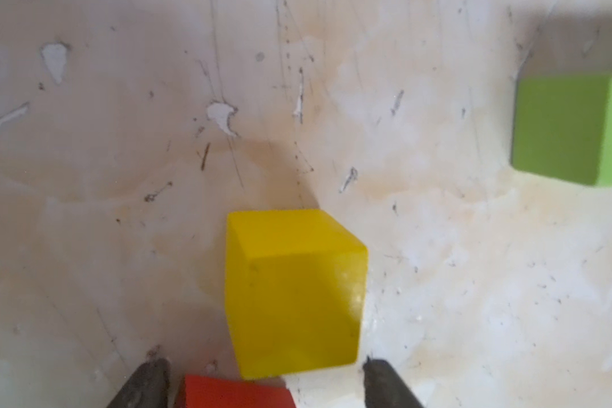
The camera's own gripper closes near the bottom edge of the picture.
Which one, up or down in the camera frame, makes the tool point straight at the yellow cube seen at (x=298, y=261)? Answer: Up.
